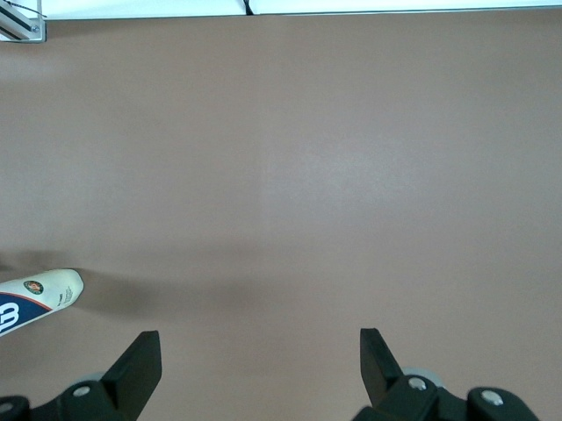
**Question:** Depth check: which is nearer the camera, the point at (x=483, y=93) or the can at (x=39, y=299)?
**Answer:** the can at (x=39, y=299)

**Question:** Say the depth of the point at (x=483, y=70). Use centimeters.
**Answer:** Approximately 61.0 centimeters.

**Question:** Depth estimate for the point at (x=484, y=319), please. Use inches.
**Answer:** 24.6 inches from the camera.

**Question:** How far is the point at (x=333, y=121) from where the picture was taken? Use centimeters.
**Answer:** 62.2 centimeters.

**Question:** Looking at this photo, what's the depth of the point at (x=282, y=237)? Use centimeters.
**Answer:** I'd estimate 63.1 centimeters.

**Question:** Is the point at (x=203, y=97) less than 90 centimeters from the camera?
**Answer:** yes

